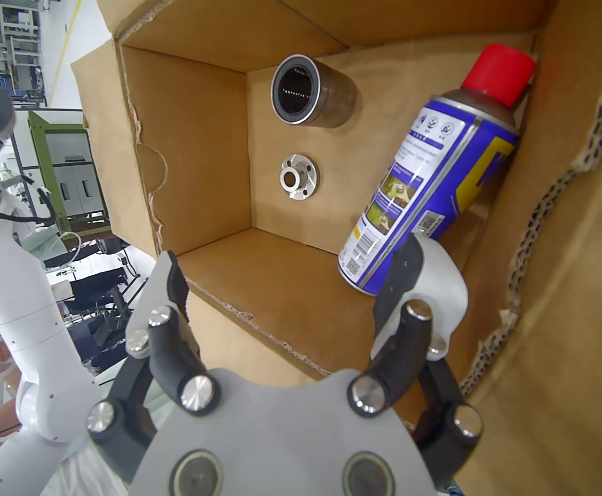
pixel (128, 294) depth: 2.938 m
nearest pick (the can at (437, 174), pixel (343, 261)): The can at (437, 174)
pixel (182, 62) z distance from camera: 0.218 m
pixel (302, 156) camera depth: 0.265 m
nearer item, pixel (138, 103) vs pixel (209, 178): Pixel (138, 103)
lens-to-pixel (241, 286) distance: 0.229 m
est. distance pixel (128, 294) to the can at (437, 174): 3.673 m
